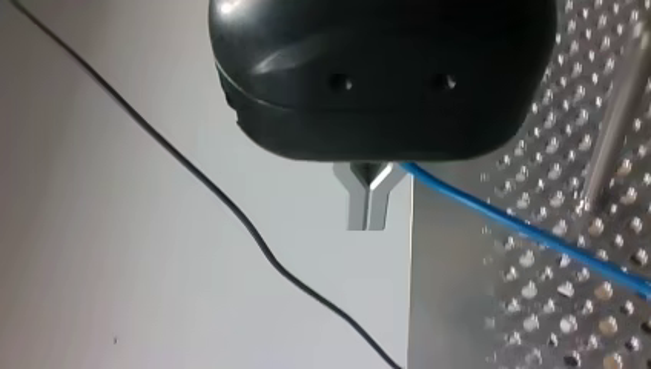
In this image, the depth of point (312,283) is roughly 34.6 centimetres.
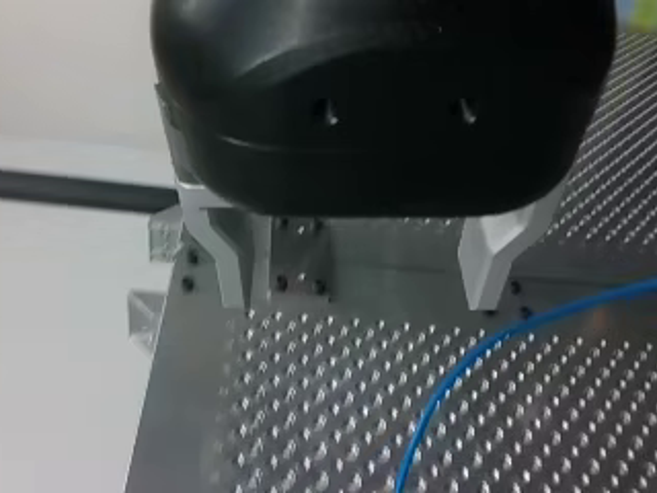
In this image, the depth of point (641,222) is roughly 64.9 centimetres.
